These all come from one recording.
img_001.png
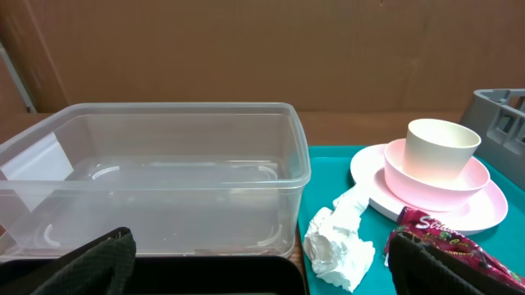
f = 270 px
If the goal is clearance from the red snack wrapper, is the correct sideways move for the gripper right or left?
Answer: Left.
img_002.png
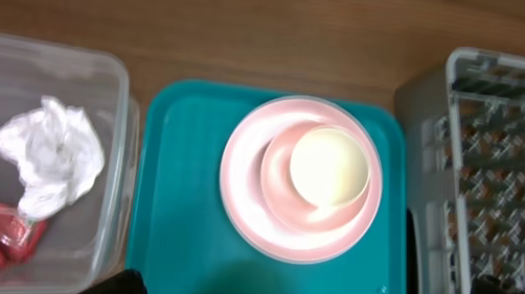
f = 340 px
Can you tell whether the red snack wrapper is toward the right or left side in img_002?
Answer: Left.
